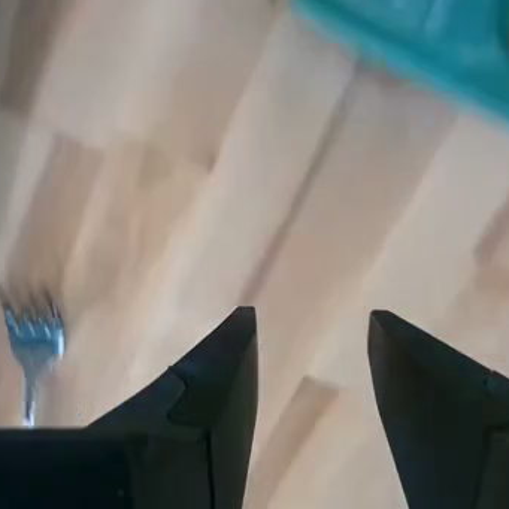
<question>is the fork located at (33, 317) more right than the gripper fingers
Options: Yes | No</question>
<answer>No</answer>
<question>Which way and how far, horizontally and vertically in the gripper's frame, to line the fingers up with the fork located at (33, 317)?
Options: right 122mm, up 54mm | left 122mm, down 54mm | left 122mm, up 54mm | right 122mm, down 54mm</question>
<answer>left 122mm, down 54mm</answer>
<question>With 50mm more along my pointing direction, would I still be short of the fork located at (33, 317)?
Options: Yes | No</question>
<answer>Yes</answer>
